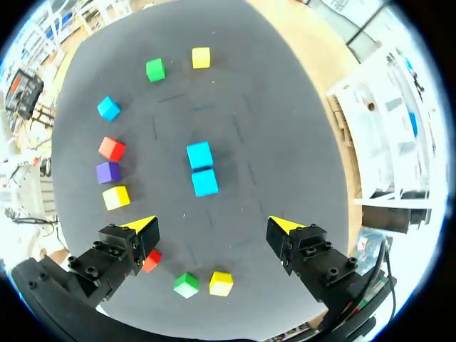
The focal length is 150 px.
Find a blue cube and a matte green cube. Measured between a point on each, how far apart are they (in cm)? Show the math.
Blue cube: pixel (204, 182), depth ≈ 19.6 cm
Matte green cube: pixel (186, 285), depth ≈ 17.8 cm
Difference in the image plane ≈ 17.0 cm
Depth difference = 19.6 − 17.8 = 1.8 cm
Straight-line distance = √(difference in the image plane² + depth difference²) = √(17.0² + 1.8²) = 17.1 cm
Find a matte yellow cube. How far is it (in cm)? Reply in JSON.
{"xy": [116, 197], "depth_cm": 18.5}
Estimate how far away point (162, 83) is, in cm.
23.7
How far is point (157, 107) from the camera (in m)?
0.232
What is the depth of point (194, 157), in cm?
19.9
